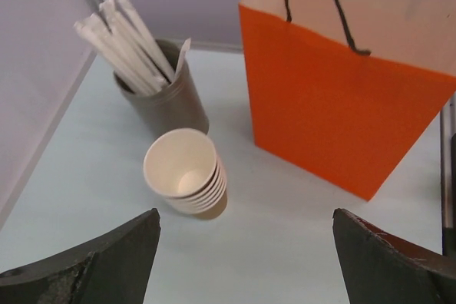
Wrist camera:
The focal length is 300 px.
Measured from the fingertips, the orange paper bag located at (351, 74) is 198 millimeters away.
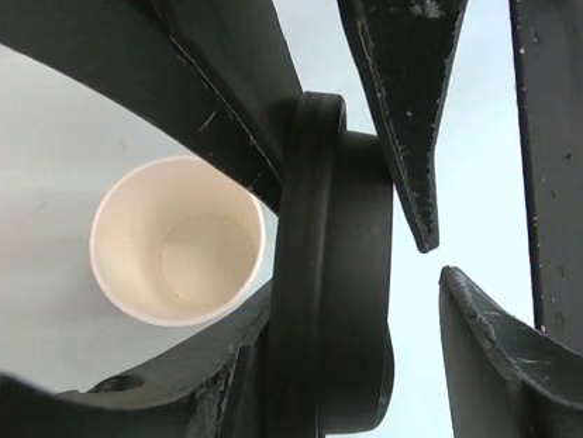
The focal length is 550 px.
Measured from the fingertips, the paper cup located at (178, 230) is 252 millimeters away.
